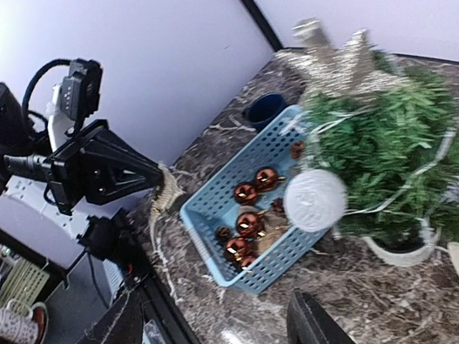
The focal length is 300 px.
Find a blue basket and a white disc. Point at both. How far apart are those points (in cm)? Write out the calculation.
Blue basket: pixel (211, 208), depth ≈ 55.0 cm
White disc: pixel (315, 198), depth ≈ 21.0 cm
Offset across the image ≈ 10.3 cm
Depth offset = 55.0 − 21.0 = 34.0 cm
Straight-line distance = √(offset across the image² + depth offset²) = √(10.3² + 34.0²) = 35.5 cm
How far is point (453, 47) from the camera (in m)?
0.449
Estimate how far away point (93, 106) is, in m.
0.276
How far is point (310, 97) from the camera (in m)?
0.220
